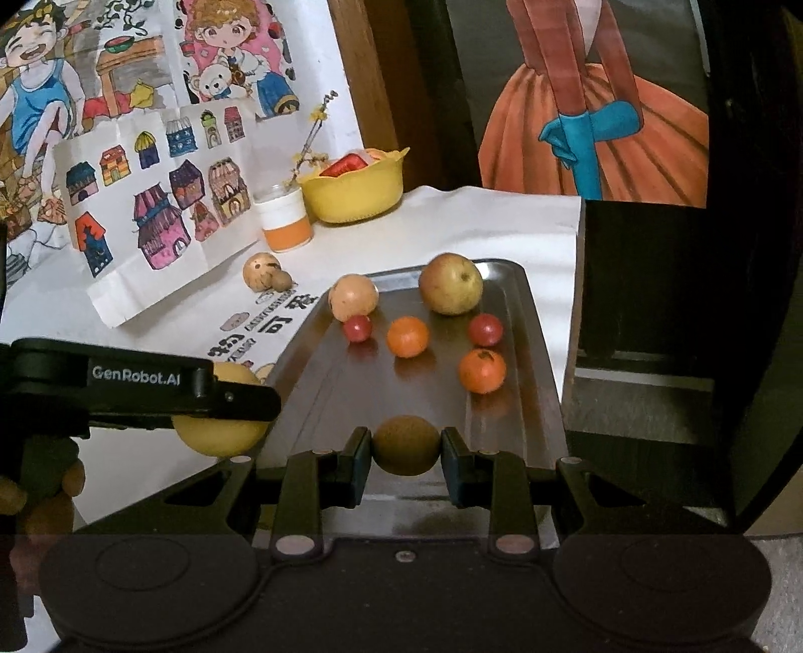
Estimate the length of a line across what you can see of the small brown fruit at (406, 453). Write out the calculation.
Physical span ≈ 2.3 cm
Opposite edges: (406, 415), (406, 475)
Span in pixels = 475 - 415 = 60 px
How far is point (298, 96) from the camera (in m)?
0.612
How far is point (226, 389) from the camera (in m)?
0.150
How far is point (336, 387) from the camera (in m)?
0.278
